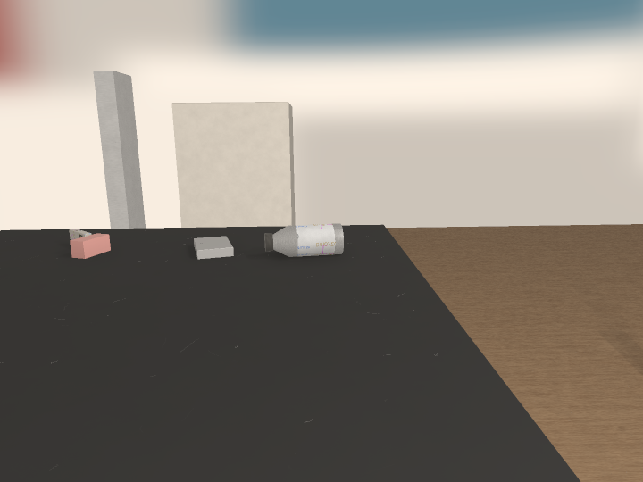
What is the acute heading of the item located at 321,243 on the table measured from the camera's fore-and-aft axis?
81°.

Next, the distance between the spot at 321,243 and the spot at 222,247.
17.2 cm.

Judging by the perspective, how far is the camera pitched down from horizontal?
13°.

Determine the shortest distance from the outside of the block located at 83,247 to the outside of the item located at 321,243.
29.4 cm.

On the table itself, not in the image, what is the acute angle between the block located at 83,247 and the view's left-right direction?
72°.

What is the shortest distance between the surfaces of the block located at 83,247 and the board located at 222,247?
14.9 cm.

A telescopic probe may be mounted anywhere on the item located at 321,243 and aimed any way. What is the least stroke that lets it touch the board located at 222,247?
5.5 cm.

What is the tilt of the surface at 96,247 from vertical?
0°.

